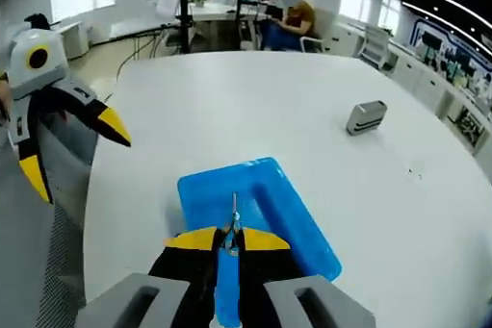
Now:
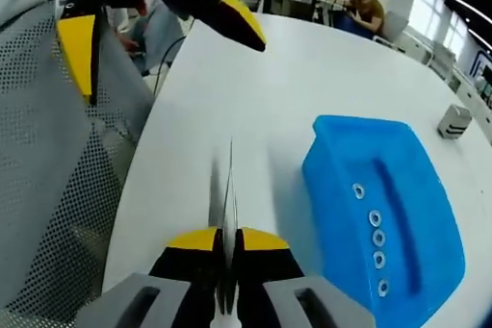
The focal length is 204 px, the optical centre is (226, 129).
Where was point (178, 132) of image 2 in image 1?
[109, 197]
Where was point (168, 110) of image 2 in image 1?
[101, 180]
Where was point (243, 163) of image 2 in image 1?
[150, 211]
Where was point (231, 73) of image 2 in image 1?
[142, 138]
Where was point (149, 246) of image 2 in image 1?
[107, 270]
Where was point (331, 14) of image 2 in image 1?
[257, 25]
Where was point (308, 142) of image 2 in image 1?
hidden
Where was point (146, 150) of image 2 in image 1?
[93, 213]
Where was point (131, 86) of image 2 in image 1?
[74, 168]
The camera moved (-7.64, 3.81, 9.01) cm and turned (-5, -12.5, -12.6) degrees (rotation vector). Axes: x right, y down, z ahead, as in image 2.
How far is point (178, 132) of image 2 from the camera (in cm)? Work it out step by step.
Same point in image 1: (109, 197)
Lens distortion: too large to triangulate
Estimated depth ≈ 18.9 cm
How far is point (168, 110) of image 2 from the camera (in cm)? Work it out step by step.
Same point in image 1: (101, 180)
Lens distortion: too large to triangulate
Estimated depth ≈ 21.1 cm
